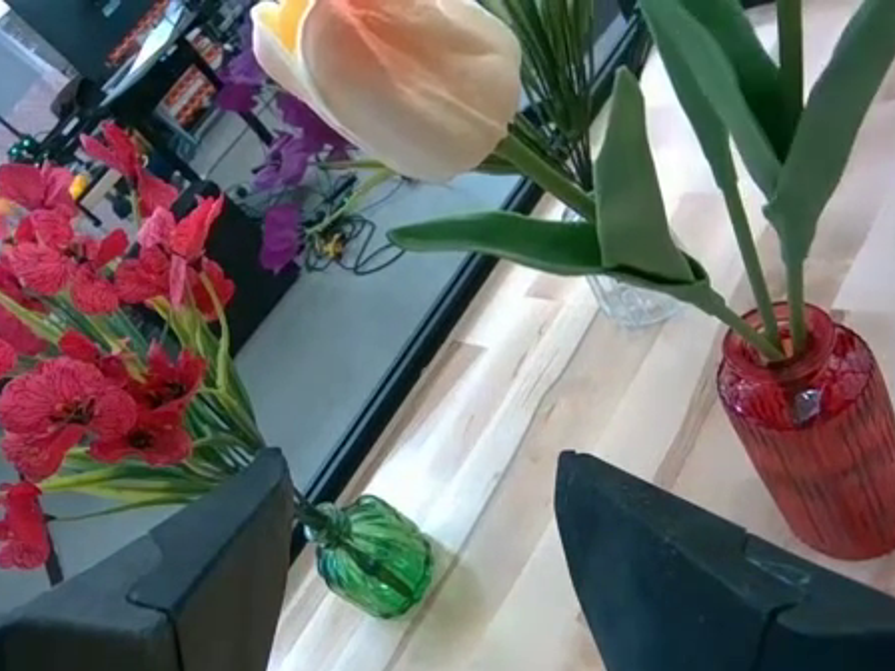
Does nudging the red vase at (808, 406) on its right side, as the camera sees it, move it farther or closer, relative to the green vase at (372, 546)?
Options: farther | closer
closer
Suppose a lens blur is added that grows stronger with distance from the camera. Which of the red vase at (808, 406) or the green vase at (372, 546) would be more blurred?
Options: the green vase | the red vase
the green vase
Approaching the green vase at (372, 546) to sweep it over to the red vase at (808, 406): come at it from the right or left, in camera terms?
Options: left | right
left
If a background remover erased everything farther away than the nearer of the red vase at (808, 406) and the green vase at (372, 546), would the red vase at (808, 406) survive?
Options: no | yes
yes
